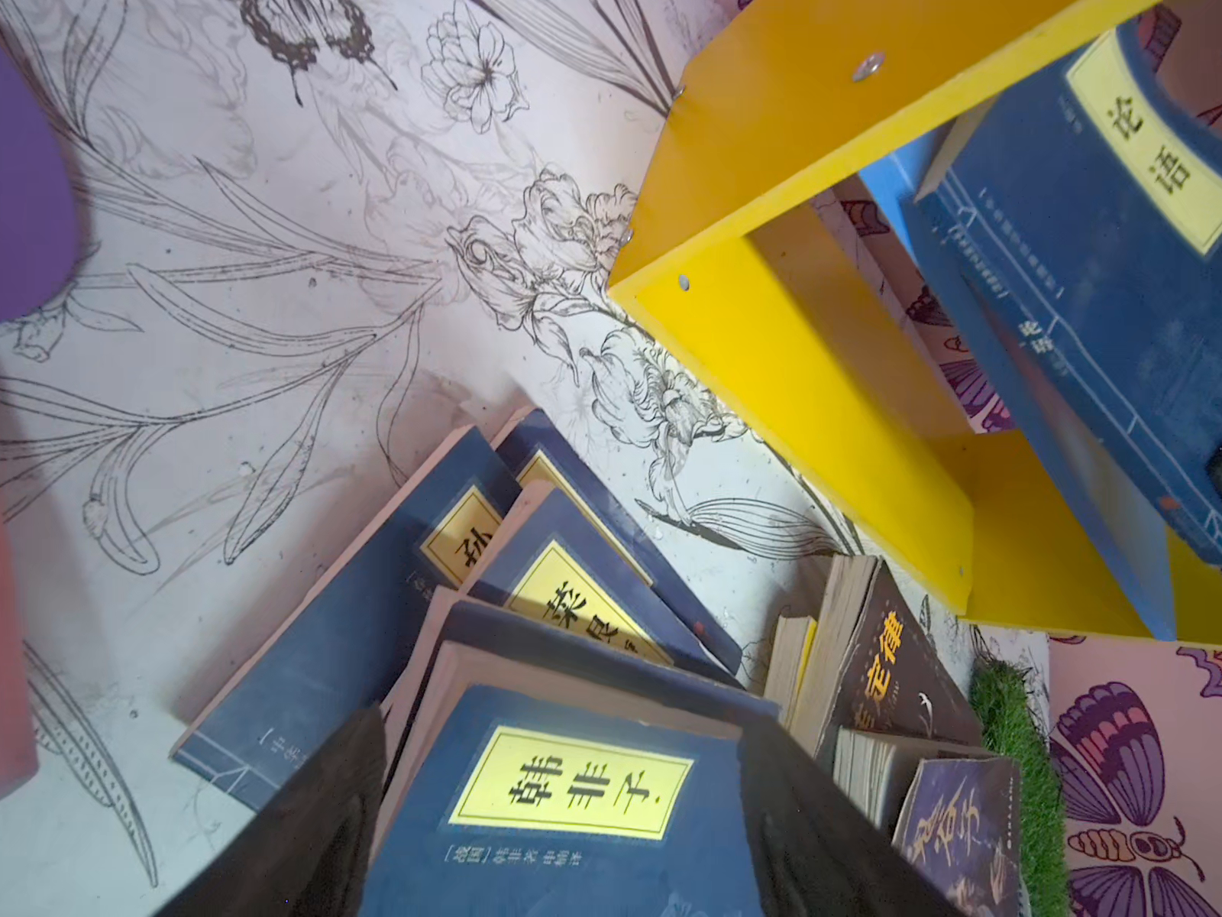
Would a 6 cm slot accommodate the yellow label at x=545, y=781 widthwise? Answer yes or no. Yes
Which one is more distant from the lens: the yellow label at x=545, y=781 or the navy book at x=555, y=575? The navy book
